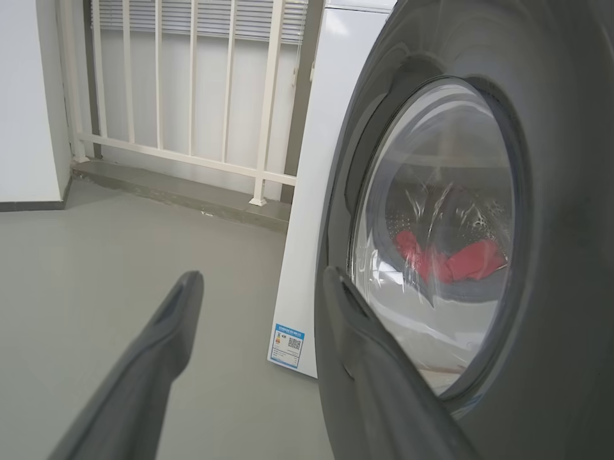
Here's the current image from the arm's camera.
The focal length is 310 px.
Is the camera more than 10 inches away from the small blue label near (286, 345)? Yes.
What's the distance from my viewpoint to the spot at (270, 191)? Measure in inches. Around 51.0 inches.
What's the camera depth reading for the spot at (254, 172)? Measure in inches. Around 47.8 inches.
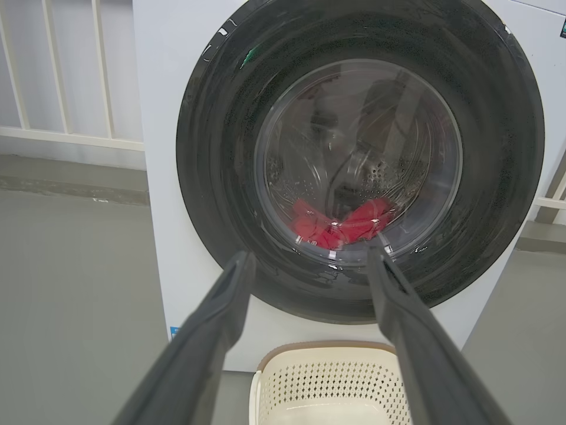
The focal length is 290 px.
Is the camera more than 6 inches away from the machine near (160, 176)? Yes.
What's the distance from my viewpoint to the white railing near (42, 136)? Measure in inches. Around 42.4 inches.
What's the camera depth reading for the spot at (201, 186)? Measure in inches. Around 15.0 inches.
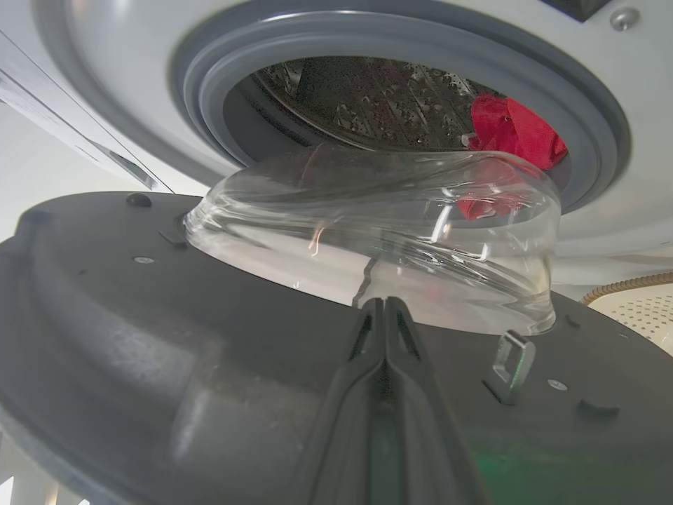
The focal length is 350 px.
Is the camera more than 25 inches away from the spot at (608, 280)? No.
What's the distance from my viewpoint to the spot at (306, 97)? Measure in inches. Around 16.6 inches.
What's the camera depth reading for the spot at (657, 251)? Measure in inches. Around 10.5 inches.
